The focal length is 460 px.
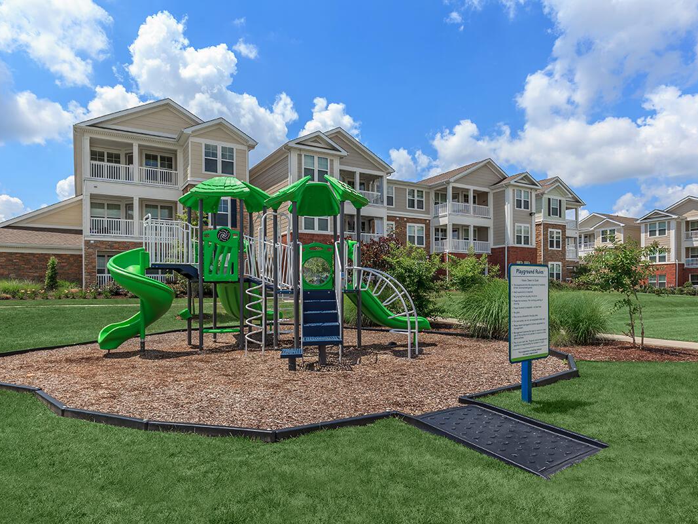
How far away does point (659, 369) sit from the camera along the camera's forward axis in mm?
7366

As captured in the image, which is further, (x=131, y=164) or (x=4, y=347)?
(x=131, y=164)

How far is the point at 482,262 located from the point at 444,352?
18.5ft

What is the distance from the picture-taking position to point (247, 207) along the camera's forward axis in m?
11.1

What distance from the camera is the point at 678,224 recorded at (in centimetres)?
4576

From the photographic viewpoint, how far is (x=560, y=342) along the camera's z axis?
10.5 meters

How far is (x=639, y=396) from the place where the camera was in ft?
18.5

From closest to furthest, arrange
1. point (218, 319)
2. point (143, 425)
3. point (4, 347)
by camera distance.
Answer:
1. point (143, 425)
2. point (4, 347)
3. point (218, 319)

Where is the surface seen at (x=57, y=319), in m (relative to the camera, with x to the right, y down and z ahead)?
(-9.34, 1.85, 14.78)

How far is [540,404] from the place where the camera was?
18.0ft

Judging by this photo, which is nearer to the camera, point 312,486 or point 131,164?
point 312,486

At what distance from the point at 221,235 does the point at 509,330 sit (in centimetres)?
682

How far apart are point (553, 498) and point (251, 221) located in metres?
9.79

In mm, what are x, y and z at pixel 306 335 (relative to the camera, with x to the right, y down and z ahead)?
(-746, 1283, 8053)

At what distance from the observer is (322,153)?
28.8 metres

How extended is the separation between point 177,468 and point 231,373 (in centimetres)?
380

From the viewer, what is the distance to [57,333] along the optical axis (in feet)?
40.9

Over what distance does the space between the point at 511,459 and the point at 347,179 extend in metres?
30.5

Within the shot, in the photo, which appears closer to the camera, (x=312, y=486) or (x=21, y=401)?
(x=312, y=486)

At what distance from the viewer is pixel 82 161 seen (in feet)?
91.4

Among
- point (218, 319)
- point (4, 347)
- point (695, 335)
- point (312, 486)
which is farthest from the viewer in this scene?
point (218, 319)

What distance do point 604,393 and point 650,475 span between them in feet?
8.49

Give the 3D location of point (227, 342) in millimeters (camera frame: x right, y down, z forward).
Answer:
(-3024, 2003, 11474)
